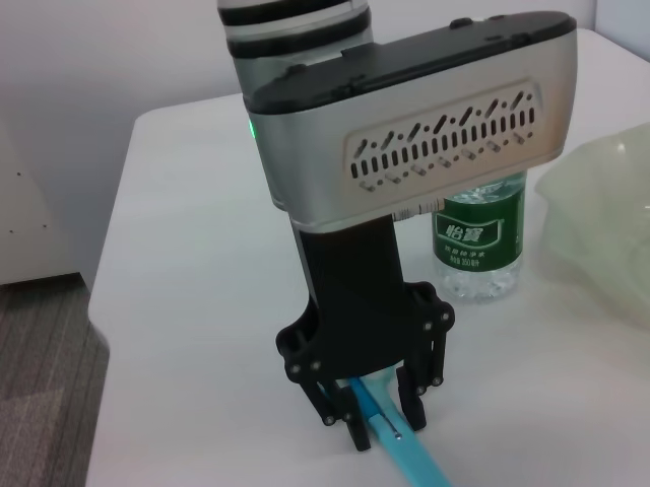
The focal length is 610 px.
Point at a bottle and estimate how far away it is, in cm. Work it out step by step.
Pixel: (479, 225)
Opposite edges: (434, 234), (522, 238)
Span in the image = √((522 − 434)² + (238 − 234)²) = 88 px
Real span ≈ 5.6 cm
Distance = focal length × real span ÷ span in the image = 610 × 5.6 ÷ 88 = 38.8 cm
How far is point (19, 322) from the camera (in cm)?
177.1
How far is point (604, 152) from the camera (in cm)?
45.5
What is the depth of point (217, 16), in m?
0.761
